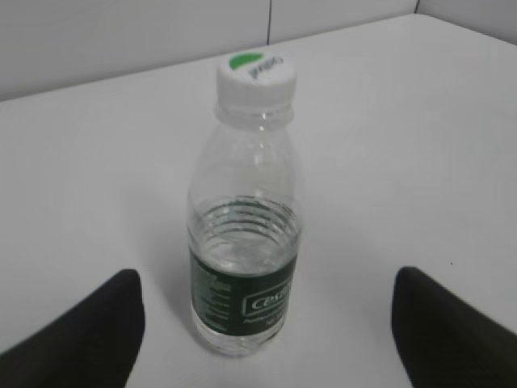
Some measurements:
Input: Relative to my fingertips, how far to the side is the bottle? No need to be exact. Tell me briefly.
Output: It comes to 1cm left.
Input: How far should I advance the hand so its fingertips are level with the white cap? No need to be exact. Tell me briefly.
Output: About 6cm along the axis.
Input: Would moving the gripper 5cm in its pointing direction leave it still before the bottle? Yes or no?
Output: yes
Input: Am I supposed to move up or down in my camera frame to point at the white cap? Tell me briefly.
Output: Shift up, then it points at the white cap.
